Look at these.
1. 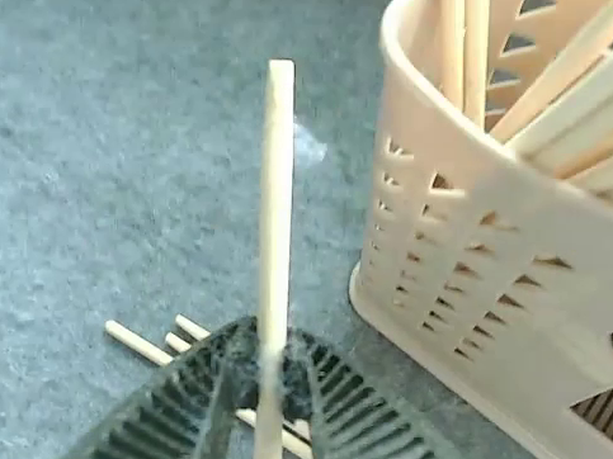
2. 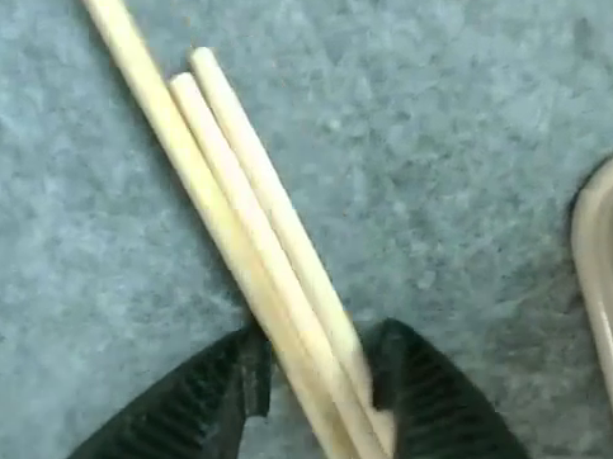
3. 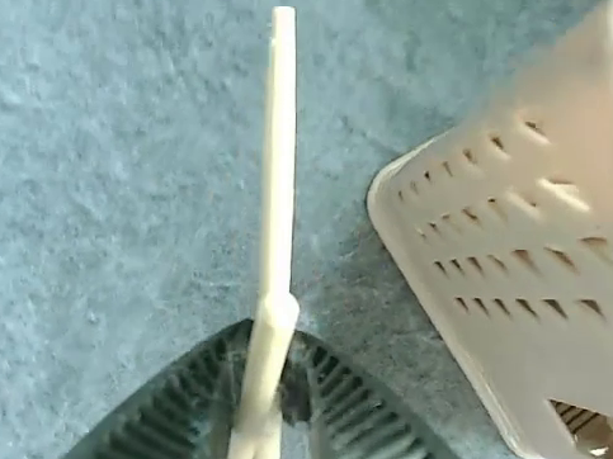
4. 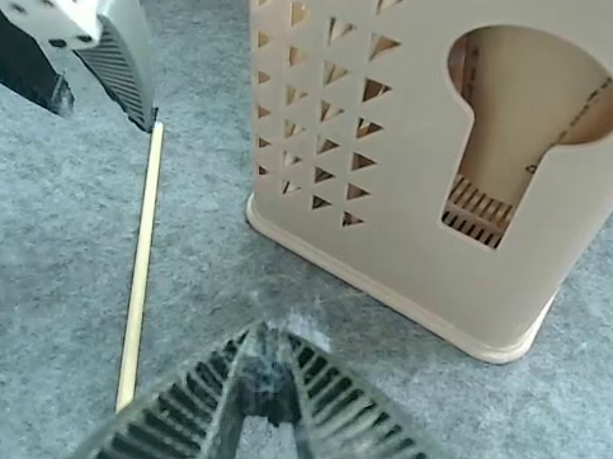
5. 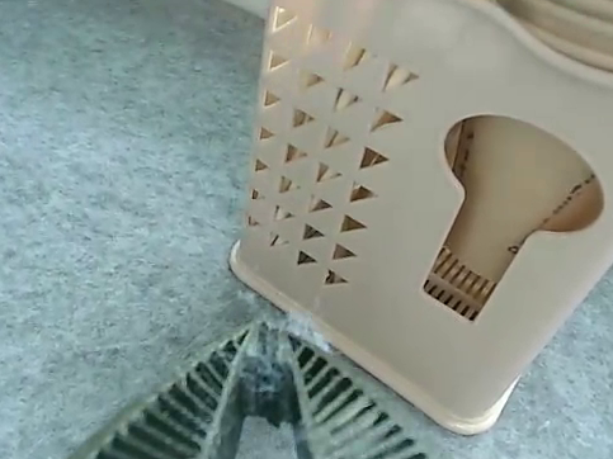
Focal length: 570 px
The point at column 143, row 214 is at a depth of 29.6 centimetres.
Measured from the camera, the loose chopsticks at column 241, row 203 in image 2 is 10.9 centimetres away.
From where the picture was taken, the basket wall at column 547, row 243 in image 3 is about 13.9 centimetres away.
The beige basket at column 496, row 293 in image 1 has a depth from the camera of 16.4 centimetres.
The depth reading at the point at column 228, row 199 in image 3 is 23.9 centimetres.
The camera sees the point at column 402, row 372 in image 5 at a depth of 24.4 centimetres.
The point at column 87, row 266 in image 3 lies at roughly 22.7 centimetres from the camera.
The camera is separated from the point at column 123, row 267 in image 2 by 11.4 centimetres.
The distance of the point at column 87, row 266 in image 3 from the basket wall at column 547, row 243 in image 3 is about 17.0 centimetres.
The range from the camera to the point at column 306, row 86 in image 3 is 24.9 centimetres.
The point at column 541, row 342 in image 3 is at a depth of 17.3 centimetres.
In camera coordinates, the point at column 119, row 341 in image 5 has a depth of 23.7 centimetres.
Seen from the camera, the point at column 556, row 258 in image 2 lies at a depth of 12.3 centimetres.
